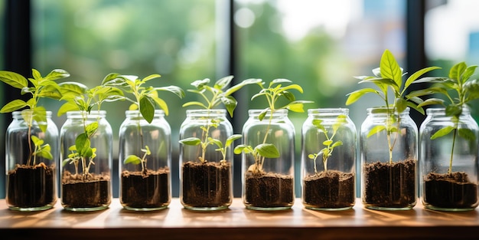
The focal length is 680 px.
**Question:** What's the clear glass jar at (449, 161)'s width? Roughly is fine.
**Answer:** ~78 millimeters.

**Question:** What is the maximum extent of the small sprout at (398, 90)? Roughly is fine.
**Answer:** ~145 millimeters.

**Question:** how big is the clear glass jar at (449, 161) lengthwise
Roughly is fine.
**Answer:** ~139 millimeters.

**Question:** How long is the jar rim at (385, 110) at its longest point? Roughly is fine.
**Answer:** ~57 millimeters.

**Question:** Give me the direct distance from the small sprout at (398, 90) to the jar rim at (385, 110). Roughly is fine.
**Answer:** ~33 millimeters.

